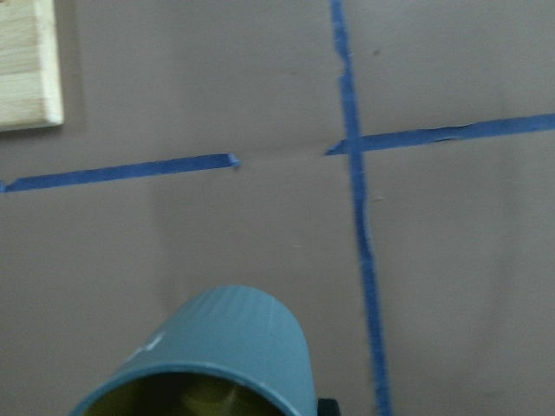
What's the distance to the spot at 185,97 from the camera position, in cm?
28.2 centimetres.

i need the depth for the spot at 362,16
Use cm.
I'd estimate 26.0 centimetres.

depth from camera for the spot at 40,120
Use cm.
29.1 centimetres from the camera.

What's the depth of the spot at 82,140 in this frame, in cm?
Estimated at 29.6 centimetres.

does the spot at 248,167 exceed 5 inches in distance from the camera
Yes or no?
Yes.

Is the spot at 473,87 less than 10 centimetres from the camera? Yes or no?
No.

